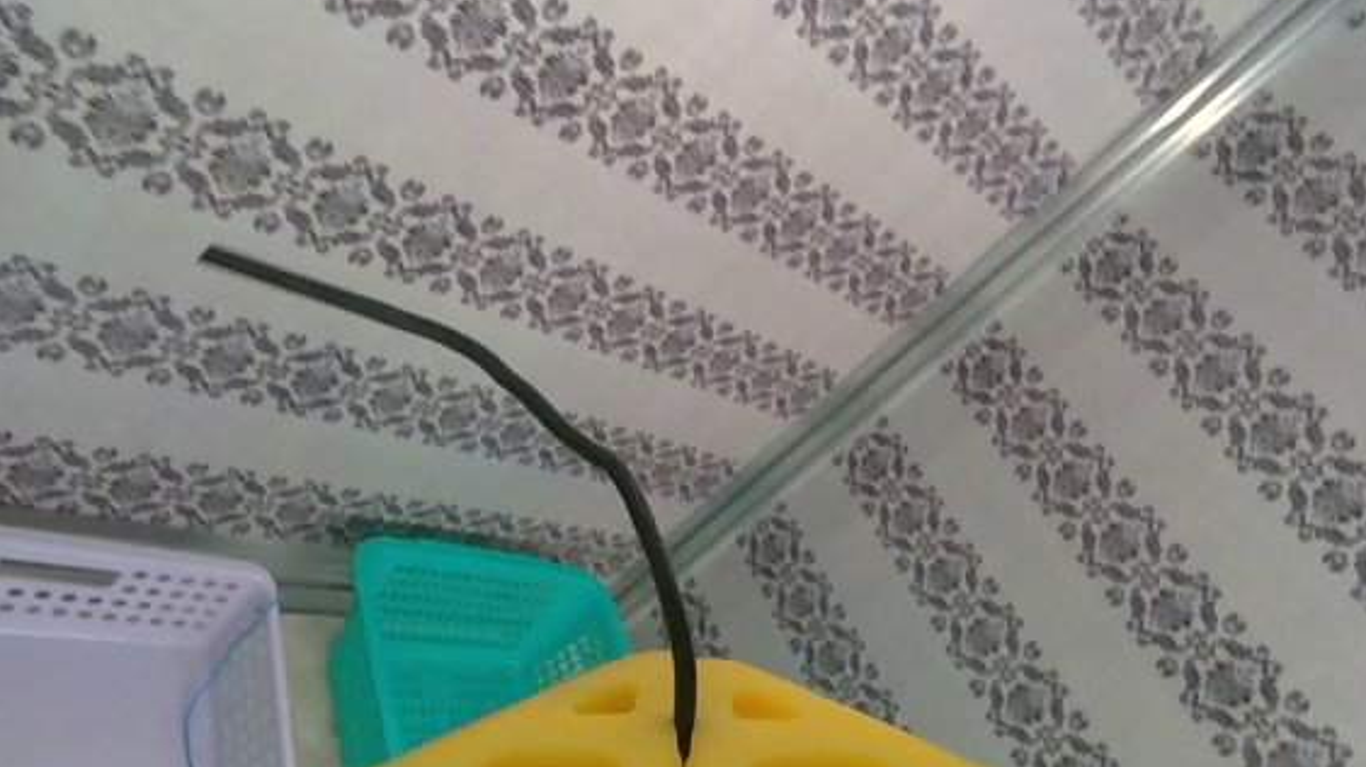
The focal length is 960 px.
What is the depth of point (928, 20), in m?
0.611
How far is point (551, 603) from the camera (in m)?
0.854
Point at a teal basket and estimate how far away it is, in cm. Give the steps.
Location: (459, 629)
Opposite edges: (332, 670), (562, 567)
Size in pixels = √((562 - 332)² + (670 - 567)²) = 252 px
Physical size ≈ 20.8 cm
Distance = focal length × physical size / size in pixels = 960 × 20.8 / 252 = 79.2 cm
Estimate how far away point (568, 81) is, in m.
0.542
